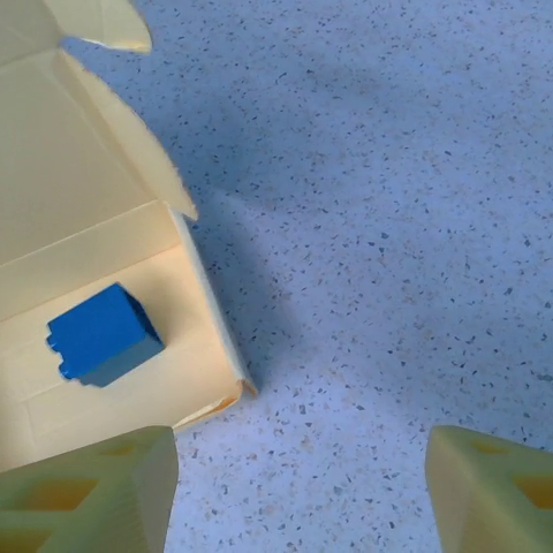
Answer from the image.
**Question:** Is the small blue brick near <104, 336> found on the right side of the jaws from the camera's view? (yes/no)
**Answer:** No.

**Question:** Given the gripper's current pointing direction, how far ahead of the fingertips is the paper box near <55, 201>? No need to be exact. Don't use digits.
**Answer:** Twelve centimetres.

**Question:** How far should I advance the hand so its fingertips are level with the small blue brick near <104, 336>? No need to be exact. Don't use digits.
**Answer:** Eleven centimetres.

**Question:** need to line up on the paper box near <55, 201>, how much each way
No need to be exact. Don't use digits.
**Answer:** Left ten centimetres / up two centimetres.

